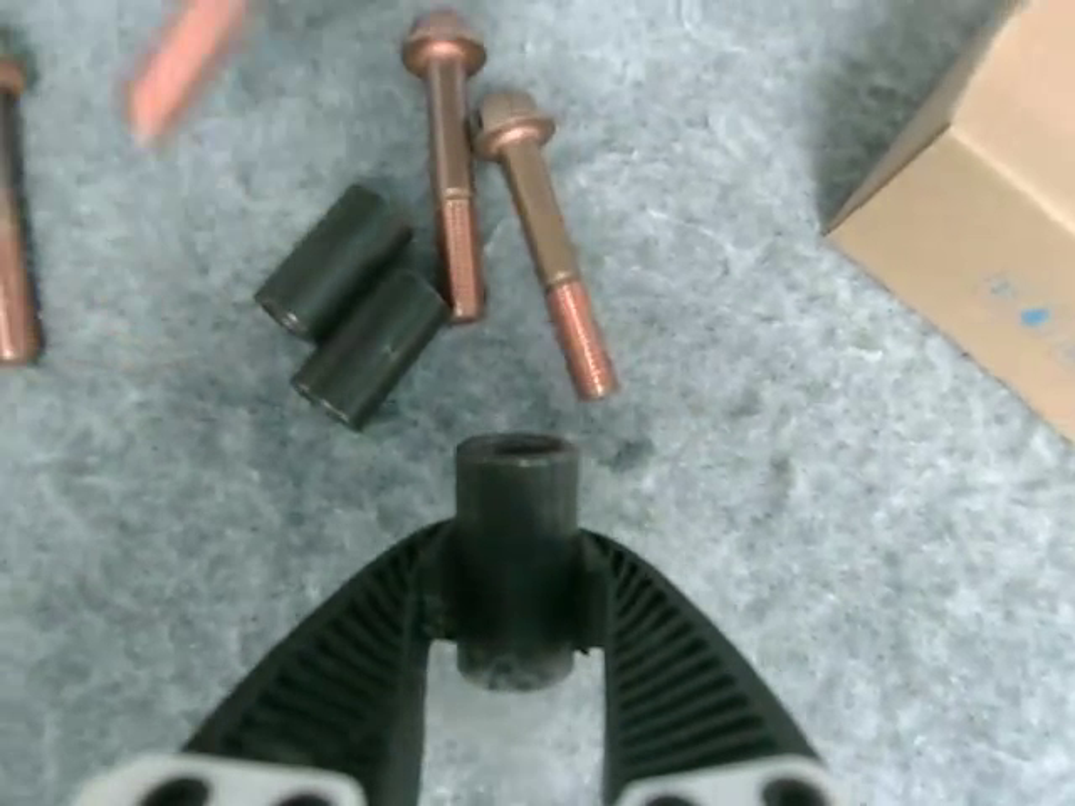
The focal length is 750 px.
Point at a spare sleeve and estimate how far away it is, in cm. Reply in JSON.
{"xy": [331, 259], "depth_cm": 16.2}
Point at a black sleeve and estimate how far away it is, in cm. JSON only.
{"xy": [516, 487], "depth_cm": 11.1}
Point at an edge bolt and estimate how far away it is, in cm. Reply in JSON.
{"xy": [14, 220], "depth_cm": 15.9}
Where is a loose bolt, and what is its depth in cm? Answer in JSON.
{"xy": [445, 160], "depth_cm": 17.7}
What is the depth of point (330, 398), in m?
0.154
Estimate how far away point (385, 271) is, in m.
0.170
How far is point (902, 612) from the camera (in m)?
0.177
